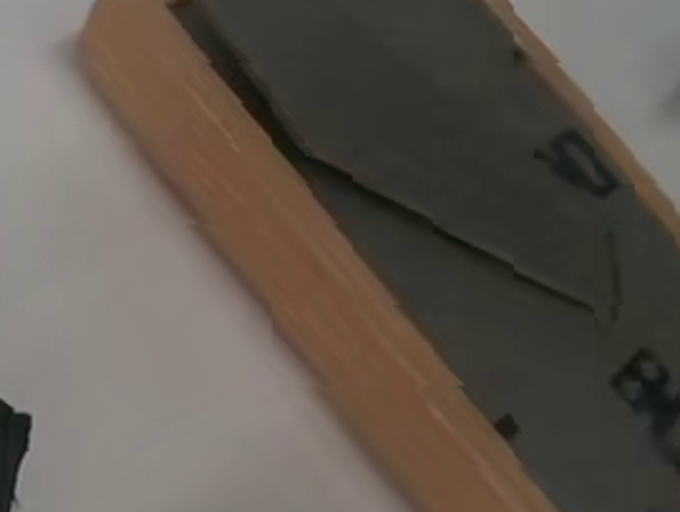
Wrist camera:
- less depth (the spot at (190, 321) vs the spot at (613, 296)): The spot at (190, 321)
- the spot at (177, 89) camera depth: 8 inches
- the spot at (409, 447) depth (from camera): 8 inches
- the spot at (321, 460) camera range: 8 inches
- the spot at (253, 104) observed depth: 8 inches
